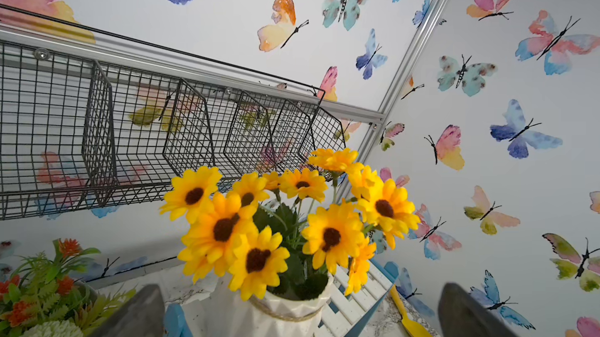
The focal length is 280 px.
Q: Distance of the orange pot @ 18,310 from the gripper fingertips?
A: About 37.2 cm.
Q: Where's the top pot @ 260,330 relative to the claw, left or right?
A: Left.
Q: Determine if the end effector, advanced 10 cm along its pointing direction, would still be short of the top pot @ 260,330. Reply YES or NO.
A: NO.
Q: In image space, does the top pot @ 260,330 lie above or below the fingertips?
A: Below.
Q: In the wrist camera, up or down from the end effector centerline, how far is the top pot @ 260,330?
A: Down by 11.6 cm.
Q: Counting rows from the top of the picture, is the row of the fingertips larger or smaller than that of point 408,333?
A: Smaller.
